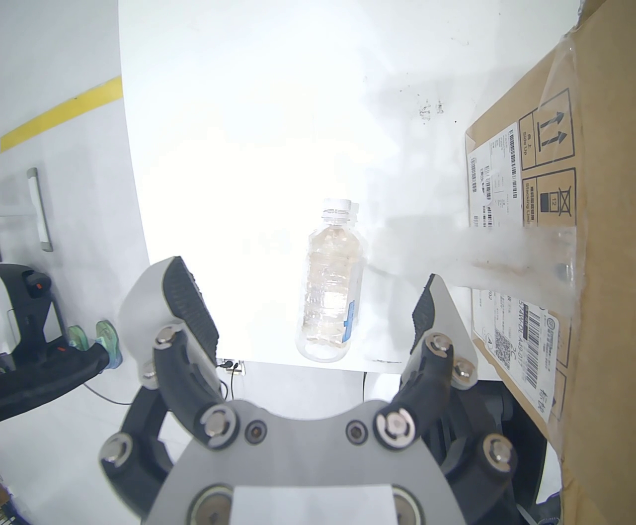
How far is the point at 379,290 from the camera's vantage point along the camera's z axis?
29.7cm

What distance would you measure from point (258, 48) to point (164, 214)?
25.4 cm

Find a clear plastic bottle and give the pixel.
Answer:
(327, 288)

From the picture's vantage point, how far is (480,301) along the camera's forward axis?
0.25m

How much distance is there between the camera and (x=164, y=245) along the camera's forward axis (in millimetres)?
361

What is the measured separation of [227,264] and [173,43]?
0.31 meters

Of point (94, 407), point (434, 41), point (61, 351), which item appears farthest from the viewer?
point (94, 407)

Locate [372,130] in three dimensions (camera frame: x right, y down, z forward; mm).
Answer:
(70, -151, 263)

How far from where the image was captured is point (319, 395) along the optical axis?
3.470ft

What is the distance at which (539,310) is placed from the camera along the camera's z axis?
14.4 centimetres

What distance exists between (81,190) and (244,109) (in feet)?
4.67

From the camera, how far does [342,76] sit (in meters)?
0.26

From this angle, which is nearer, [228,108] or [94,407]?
[228,108]

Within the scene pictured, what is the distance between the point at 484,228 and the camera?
0.701 feet

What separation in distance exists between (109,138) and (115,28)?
48.9cm

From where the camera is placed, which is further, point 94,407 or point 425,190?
point 94,407

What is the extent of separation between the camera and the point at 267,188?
30.6 centimetres

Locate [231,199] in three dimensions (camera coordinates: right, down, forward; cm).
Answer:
(-10.6, -8.8, 32.0)
